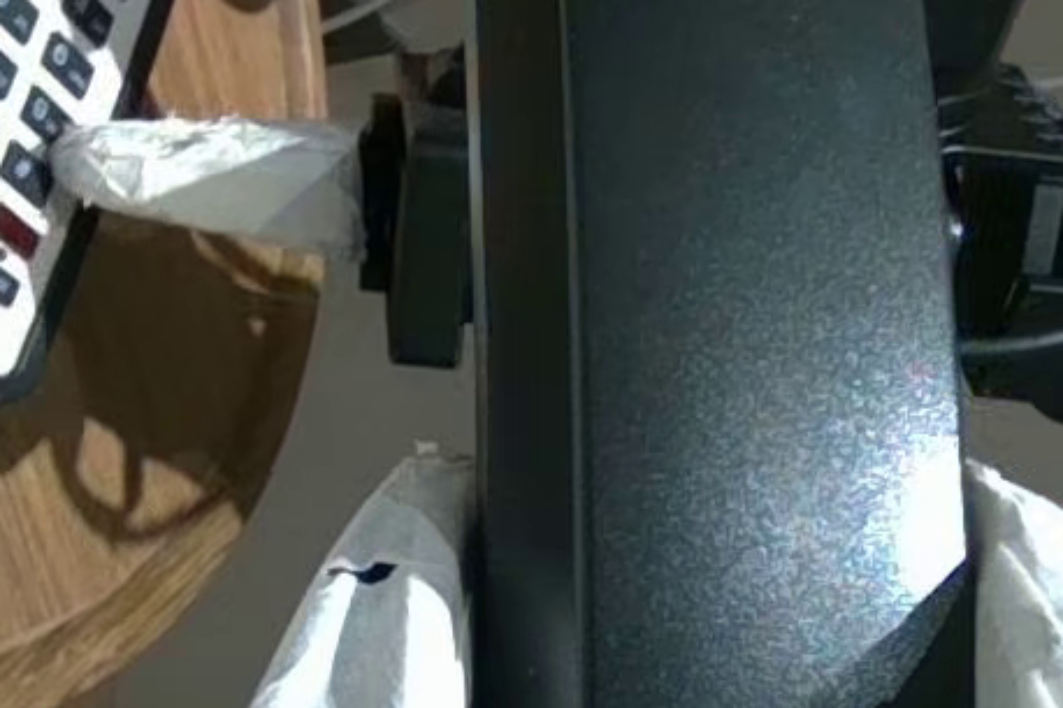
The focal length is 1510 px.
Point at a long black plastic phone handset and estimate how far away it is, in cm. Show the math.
Position in the image: (706, 428)
Endpoints: (482, 535), (965, 539)
Span in the image = sqrt((965 - 482)**2 + (539 - 535)**2) = 483 px
Actual span ~ 3.2 cm
Depth = focal length * actual span / span in the image = 1510 * 3.2 / 483 = 10.0 cm
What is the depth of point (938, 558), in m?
0.101
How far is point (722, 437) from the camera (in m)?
0.099
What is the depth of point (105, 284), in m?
0.442
